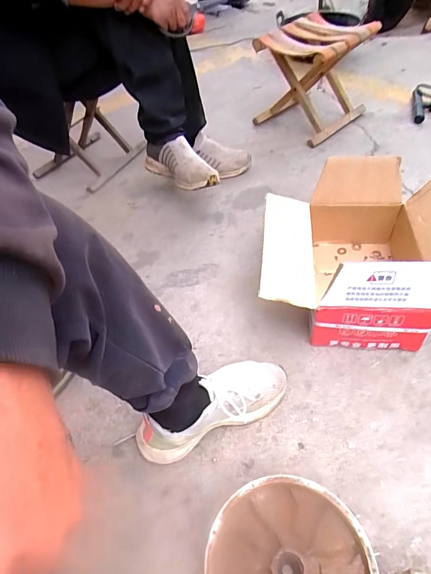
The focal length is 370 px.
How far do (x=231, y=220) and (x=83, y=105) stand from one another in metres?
0.652

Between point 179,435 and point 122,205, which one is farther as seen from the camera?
point 122,205

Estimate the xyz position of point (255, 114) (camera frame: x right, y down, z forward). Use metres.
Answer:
(0.151, -0.659, 1.396)

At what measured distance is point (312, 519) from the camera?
0.513 meters

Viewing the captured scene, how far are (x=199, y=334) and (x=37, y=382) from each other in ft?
1.977

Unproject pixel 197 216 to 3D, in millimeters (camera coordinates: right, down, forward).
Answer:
(-51, -202, 1045)

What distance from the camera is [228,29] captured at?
2400 mm

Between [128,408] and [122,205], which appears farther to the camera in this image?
[122,205]

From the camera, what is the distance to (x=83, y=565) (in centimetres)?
52.6

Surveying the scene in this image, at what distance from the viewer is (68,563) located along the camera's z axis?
1.729 feet

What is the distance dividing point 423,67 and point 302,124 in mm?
731

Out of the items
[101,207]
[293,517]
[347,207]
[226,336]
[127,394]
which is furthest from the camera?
[101,207]

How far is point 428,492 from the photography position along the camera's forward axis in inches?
21.76

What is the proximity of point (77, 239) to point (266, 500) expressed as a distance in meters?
0.449

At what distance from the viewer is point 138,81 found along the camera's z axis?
33.74 inches

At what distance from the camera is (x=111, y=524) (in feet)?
1.821

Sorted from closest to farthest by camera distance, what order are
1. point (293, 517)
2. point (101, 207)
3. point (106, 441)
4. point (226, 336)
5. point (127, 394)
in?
1. point (127, 394)
2. point (293, 517)
3. point (106, 441)
4. point (226, 336)
5. point (101, 207)

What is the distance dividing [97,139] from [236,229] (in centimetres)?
71.9

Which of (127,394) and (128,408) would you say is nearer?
(127,394)

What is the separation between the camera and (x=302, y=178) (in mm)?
1144

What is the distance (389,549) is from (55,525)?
54.3 centimetres

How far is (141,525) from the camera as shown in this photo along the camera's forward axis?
55.2 centimetres

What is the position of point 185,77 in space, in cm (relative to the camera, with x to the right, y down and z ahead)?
(-7.7, -53.6, 93.7)
